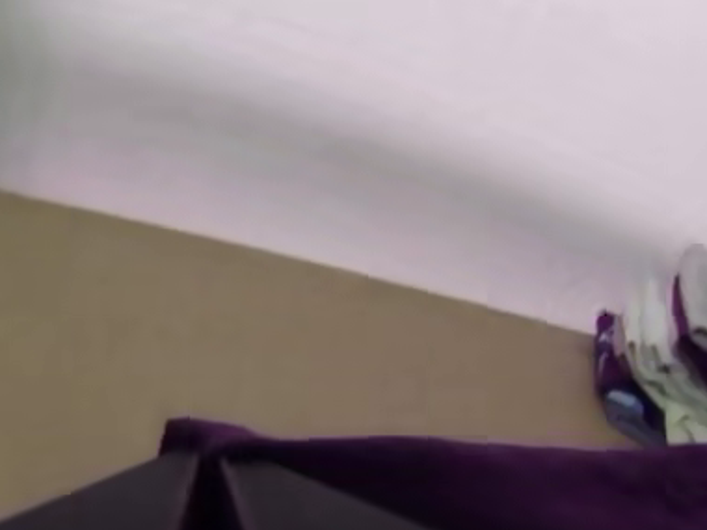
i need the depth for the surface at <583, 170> The camera is 77.4 cm from the surface at <583, 170>.
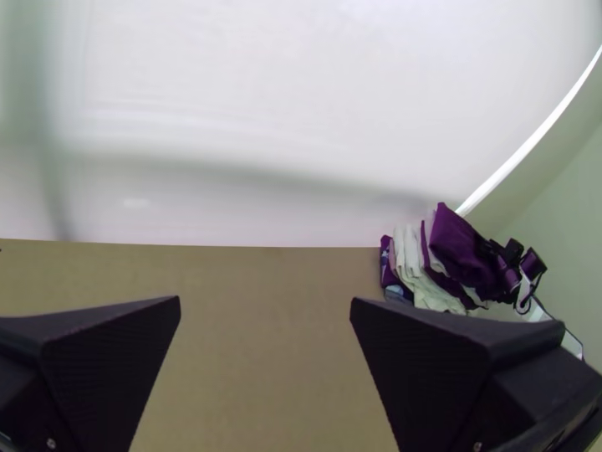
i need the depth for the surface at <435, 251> The camera is 62.6 cm from the surface at <435, 251>.
